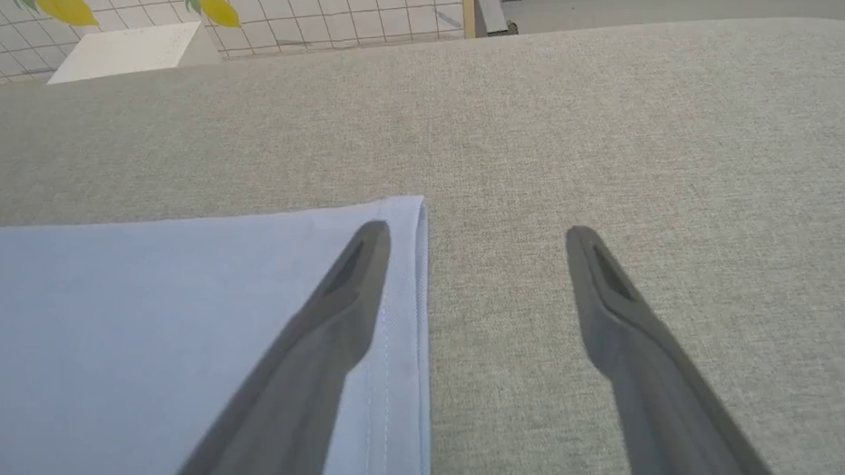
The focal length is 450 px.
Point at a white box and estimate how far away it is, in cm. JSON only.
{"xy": [125, 50], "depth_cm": 66.7}
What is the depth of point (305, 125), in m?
0.242
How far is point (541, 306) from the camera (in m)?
0.174
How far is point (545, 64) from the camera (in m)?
0.270
